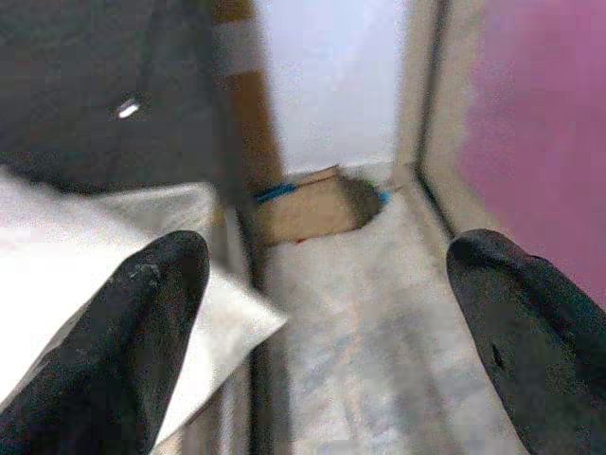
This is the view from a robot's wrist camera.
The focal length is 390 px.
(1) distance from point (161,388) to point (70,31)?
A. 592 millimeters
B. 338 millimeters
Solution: A.
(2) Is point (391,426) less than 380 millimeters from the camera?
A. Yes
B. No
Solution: B.
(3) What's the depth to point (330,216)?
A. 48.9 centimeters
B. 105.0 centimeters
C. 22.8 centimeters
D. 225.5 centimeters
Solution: B.
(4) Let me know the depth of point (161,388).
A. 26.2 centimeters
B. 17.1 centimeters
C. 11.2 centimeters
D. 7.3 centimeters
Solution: D.
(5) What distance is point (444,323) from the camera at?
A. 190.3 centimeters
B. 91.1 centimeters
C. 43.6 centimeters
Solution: B.
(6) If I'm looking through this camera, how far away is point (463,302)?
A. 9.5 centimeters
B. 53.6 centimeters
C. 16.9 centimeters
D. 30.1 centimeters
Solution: A.
